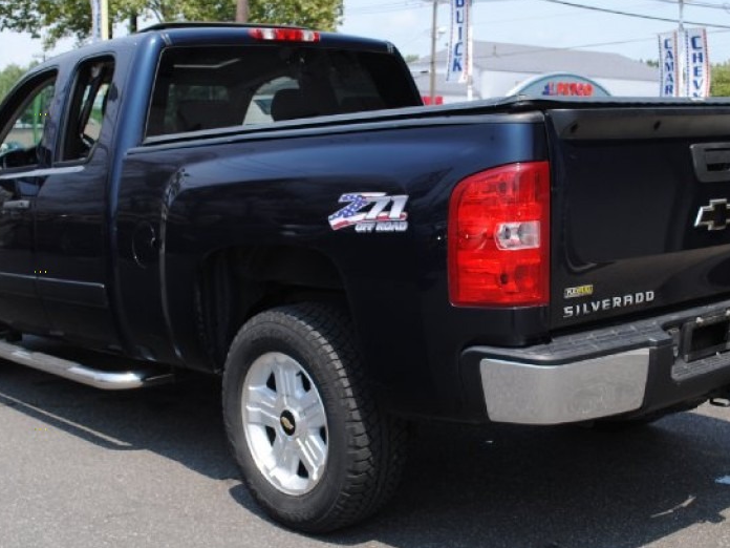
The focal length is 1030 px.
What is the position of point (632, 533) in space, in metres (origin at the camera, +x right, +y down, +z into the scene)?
(1.05, 1.02, 4.01)

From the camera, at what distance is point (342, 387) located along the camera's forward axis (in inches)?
147

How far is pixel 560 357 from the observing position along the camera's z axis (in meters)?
3.21

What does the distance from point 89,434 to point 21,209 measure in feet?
4.09

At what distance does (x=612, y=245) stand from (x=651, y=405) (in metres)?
0.57

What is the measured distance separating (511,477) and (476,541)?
30.0 inches

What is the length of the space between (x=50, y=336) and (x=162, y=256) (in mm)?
1463

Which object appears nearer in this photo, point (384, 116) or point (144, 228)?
point (384, 116)

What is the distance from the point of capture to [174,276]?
442cm

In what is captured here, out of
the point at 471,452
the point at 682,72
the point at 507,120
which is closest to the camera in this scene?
the point at 507,120

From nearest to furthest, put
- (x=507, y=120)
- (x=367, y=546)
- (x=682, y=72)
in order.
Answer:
1. (x=507, y=120)
2. (x=367, y=546)
3. (x=682, y=72)

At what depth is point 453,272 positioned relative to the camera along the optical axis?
3.32 metres

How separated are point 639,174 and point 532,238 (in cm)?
56

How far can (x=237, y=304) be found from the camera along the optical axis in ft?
14.4

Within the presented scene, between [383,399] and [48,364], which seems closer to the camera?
[383,399]

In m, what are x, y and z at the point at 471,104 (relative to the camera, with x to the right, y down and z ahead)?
(0.34, -0.54, 3.31)

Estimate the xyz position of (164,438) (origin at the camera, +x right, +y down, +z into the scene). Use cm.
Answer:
(-106, 87, 540)

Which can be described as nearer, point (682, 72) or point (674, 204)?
point (674, 204)

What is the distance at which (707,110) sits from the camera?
3.76 metres

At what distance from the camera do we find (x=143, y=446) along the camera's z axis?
5.25m

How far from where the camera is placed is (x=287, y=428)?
4.06 metres

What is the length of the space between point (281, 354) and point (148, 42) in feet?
5.95

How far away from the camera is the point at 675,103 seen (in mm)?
3651
